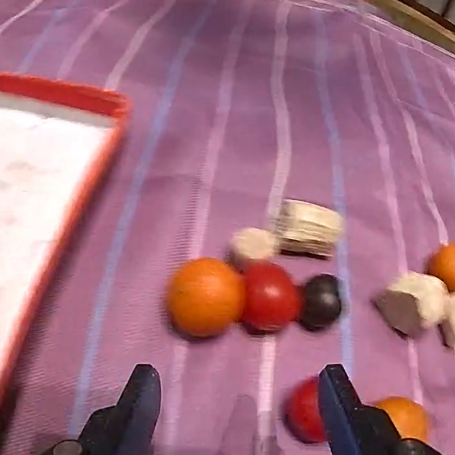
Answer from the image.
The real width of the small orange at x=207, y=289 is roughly 0.04 meters.
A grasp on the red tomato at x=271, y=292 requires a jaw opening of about 0.03 meters.
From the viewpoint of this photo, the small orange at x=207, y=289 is 0.17 meters away.
